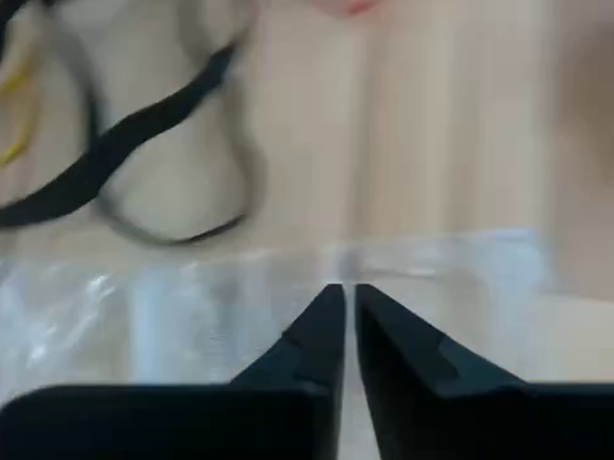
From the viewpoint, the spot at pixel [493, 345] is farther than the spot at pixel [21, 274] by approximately 0.03 metres.
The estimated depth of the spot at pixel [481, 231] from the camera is 0.18 metres.
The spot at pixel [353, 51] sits 0.18 metres from the camera.
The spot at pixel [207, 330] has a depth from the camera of 0.15 metres.
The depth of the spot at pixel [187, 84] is 0.16 metres.
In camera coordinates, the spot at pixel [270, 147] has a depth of 0.17 metres.
